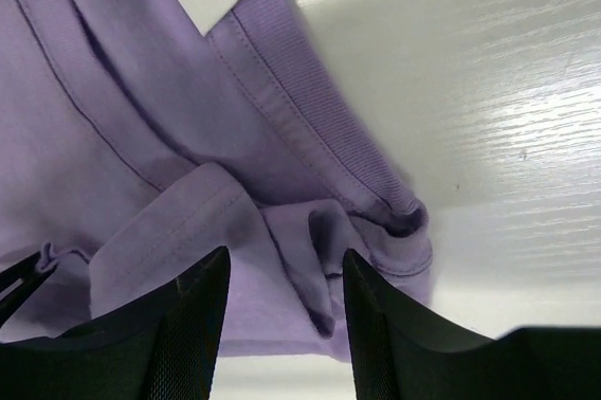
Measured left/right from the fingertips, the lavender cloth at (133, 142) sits 5.7 cm left.
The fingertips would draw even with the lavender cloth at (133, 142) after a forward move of 3.4 cm.
